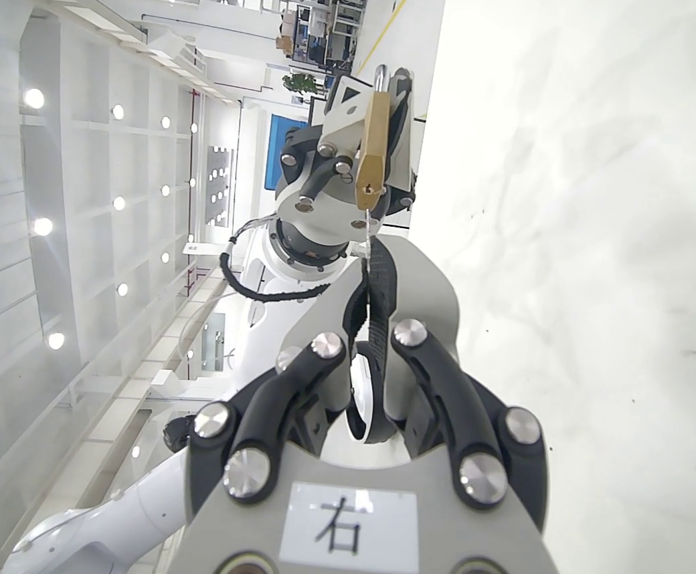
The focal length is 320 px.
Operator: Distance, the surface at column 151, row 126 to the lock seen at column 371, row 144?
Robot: 6.15 m
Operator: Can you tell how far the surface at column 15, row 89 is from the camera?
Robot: 2.68 m
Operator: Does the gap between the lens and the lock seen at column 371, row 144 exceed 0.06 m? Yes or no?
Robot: Yes
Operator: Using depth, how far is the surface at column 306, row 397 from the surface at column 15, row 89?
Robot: 4.57 m
